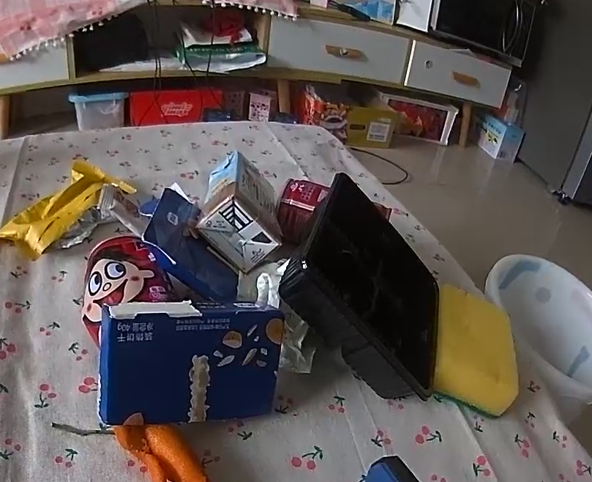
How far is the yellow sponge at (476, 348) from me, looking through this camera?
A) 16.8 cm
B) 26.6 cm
B) 26.6 cm
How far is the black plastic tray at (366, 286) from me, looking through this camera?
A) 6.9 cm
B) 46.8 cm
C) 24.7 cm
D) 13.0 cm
C) 24.7 cm
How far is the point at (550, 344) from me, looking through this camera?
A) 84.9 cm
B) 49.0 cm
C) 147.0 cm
B) 49.0 cm
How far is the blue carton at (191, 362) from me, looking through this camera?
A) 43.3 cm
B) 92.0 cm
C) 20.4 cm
C) 20.4 cm
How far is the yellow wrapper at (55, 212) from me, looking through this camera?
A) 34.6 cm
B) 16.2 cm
A) 34.6 cm
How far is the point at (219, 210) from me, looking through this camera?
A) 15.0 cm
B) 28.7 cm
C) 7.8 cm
B) 28.7 cm
